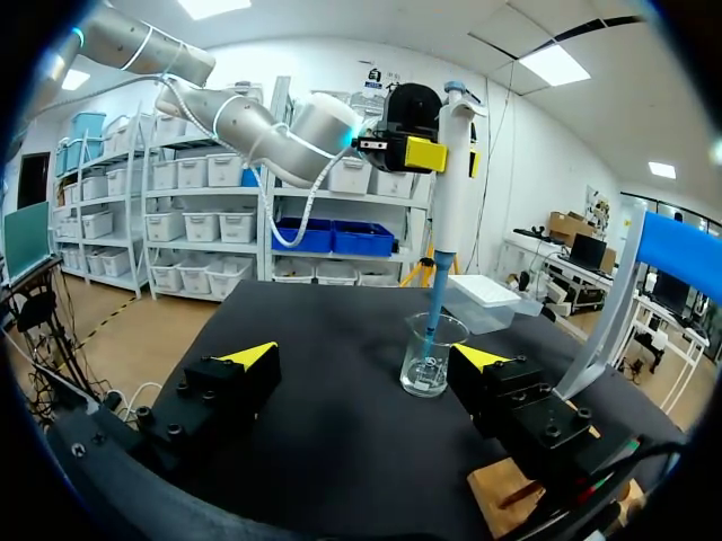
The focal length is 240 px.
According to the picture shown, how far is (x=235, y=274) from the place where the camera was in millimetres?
1552

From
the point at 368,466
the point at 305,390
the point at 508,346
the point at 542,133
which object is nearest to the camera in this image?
the point at 368,466

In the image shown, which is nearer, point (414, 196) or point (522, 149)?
point (414, 196)

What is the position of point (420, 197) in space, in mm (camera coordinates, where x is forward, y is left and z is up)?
(2024, -484, 594)

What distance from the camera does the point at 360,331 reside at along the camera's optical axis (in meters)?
0.357

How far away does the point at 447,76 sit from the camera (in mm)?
1810

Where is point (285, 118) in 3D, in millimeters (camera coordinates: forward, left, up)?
(1592, 647, 1182)

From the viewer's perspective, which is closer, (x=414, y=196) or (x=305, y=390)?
(x=305, y=390)

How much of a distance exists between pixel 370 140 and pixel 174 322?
1.902 metres

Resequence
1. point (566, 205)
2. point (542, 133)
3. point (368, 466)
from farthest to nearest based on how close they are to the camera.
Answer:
point (566, 205) → point (542, 133) → point (368, 466)

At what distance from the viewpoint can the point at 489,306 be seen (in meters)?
0.350

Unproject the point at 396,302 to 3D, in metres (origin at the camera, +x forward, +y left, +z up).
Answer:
(0.467, -0.061, -0.076)

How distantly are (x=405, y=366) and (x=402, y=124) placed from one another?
270 millimetres

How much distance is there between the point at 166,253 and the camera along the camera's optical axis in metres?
1.700

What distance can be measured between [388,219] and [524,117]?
88.94 inches

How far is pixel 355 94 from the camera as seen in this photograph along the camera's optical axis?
177.6 cm

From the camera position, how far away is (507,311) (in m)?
0.370

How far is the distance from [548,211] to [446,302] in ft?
10.433

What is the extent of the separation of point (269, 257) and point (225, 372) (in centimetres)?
166.0

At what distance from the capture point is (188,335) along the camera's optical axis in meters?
1.254

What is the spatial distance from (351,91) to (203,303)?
2.284m

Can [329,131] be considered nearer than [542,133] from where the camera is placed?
Yes

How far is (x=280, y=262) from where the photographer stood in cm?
184.4
